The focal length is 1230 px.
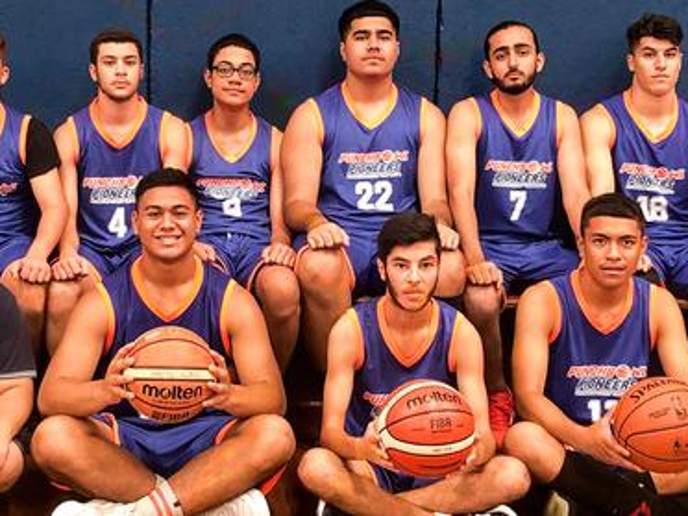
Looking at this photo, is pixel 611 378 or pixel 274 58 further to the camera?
pixel 274 58

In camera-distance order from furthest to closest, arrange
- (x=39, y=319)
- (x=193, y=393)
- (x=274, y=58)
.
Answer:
(x=274, y=58)
(x=39, y=319)
(x=193, y=393)

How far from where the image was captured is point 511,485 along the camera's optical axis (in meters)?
3.43

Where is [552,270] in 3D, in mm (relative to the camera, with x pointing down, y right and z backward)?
(47, 761, -4521)

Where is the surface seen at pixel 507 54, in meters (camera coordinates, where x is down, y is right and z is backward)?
(-0.75, 0.61, -4.58)

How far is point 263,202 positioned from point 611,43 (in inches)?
62.3

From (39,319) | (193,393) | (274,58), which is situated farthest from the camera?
(274,58)

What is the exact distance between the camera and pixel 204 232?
4.54 meters

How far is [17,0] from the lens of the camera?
4.81m

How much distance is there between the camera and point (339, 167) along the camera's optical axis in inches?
180

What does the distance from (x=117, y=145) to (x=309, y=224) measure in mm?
828

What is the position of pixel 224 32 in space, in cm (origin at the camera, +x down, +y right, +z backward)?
(-90, -47, -491)

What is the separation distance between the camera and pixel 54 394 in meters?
3.49

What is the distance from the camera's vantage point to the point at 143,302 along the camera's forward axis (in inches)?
145

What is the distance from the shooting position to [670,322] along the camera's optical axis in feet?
12.4

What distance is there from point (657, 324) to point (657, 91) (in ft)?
3.92

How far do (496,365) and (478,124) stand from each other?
97 centimetres

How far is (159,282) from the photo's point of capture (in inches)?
145

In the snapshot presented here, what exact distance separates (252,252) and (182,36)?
3.38 feet

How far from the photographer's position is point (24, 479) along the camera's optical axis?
13.2 ft

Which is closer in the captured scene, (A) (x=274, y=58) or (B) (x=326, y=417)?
(B) (x=326, y=417)

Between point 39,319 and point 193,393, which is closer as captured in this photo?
point 193,393

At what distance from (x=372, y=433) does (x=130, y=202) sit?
164 cm
